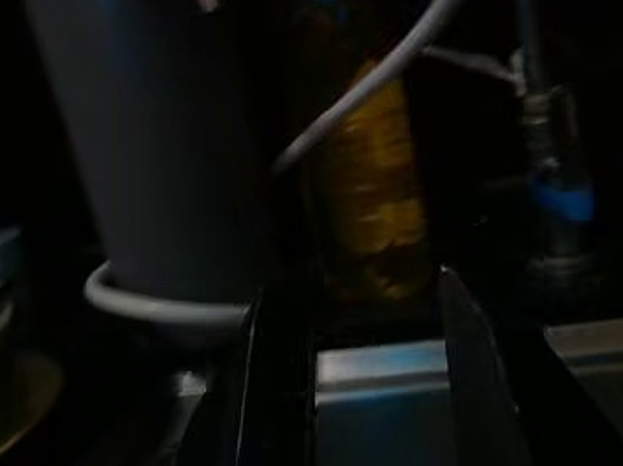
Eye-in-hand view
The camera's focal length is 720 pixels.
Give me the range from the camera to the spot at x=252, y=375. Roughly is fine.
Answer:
about 8 cm
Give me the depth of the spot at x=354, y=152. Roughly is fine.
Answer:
about 45 cm
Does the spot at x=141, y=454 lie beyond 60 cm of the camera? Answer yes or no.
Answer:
no
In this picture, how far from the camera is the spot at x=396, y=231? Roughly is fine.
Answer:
about 47 cm
